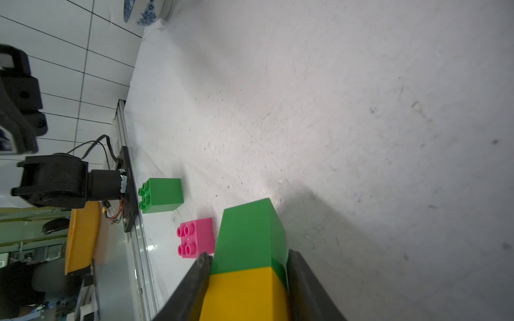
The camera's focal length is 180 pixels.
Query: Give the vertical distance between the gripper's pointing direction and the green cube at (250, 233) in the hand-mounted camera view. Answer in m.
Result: up 0.014
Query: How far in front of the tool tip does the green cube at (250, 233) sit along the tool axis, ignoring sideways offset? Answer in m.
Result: 0.005
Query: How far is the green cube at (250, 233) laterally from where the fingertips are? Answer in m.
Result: left 0.001
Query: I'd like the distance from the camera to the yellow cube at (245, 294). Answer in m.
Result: 0.072
